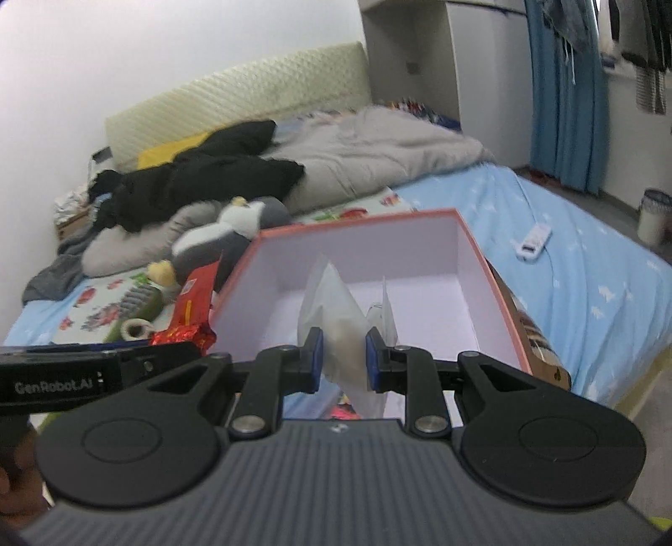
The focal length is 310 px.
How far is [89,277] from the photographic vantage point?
0.730 m

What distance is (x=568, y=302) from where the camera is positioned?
0.371m

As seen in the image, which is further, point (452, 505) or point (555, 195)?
point (555, 195)

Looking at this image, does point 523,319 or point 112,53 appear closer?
point 523,319

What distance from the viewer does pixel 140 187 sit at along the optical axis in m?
0.753

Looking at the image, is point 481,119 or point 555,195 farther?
point 481,119

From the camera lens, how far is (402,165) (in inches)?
33.07

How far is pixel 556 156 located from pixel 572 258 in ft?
6.582

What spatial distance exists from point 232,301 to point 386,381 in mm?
322

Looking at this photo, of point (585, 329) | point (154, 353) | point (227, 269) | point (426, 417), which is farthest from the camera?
point (227, 269)

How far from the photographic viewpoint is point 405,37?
1.775 meters

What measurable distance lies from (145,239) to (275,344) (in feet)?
1.896

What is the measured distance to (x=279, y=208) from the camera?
646mm

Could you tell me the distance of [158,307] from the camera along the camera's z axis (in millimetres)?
543

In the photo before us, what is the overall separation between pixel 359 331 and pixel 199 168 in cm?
74.5

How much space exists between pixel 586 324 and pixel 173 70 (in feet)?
7.665

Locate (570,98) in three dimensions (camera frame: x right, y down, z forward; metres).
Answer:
(1.515, -1.071, 1.439)

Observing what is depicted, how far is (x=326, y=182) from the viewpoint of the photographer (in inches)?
30.82

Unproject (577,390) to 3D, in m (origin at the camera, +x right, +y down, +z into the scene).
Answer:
(0.280, 0.156, 0.266)

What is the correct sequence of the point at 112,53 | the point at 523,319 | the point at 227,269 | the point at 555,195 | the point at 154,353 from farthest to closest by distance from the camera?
the point at 112,53 → the point at 555,195 → the point at 227,269 → the point at 523,319 → the point at 154,353

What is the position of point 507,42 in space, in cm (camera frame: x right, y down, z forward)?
(113.6, -148.1, 151.4)

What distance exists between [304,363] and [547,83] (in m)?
2.509

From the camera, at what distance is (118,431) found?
44mm
